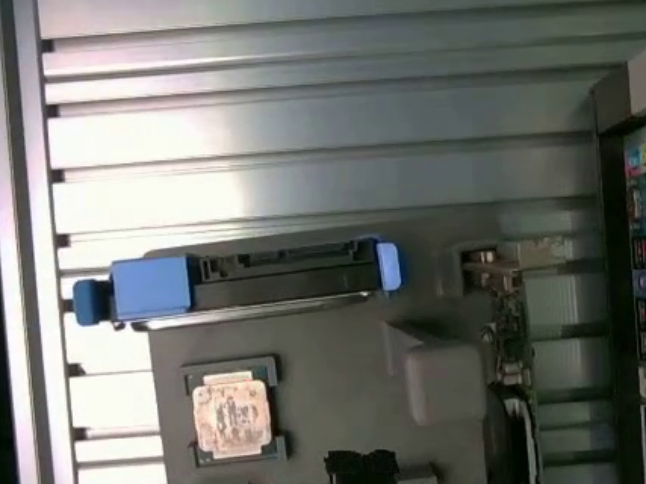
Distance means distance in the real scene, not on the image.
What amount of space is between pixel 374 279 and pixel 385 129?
18.0 centimetres

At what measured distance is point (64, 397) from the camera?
1.171ft

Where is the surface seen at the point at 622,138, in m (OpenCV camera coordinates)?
(0.175, -0.060, 0.350)

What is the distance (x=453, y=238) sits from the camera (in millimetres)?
359

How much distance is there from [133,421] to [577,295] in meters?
0.283

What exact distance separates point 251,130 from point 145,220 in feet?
0.276

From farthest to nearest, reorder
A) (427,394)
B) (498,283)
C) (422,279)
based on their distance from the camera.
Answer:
(422,279), (498,283), (427,394)

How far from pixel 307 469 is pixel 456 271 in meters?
0.147

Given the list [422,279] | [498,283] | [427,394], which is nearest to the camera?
[427,394]

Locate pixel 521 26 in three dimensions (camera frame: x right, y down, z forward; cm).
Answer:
(12.0, -13.0, 37.0)

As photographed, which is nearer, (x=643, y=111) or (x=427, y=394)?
(x=427, y=394)

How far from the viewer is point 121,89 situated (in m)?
0.372

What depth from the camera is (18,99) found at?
0.374m

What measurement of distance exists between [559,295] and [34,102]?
344mm

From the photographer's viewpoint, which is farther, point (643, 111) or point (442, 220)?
point (442, 220)

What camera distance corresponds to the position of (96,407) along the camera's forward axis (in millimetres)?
357

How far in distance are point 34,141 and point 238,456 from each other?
227 mm

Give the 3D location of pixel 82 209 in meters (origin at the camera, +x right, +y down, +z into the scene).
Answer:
(-0.147, -0.019, 0.365)

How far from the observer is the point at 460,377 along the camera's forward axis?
0.217 metres

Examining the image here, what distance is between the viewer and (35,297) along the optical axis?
0.364m

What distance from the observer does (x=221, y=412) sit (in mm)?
336

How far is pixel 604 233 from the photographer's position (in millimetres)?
350

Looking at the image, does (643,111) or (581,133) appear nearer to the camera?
(643,111)
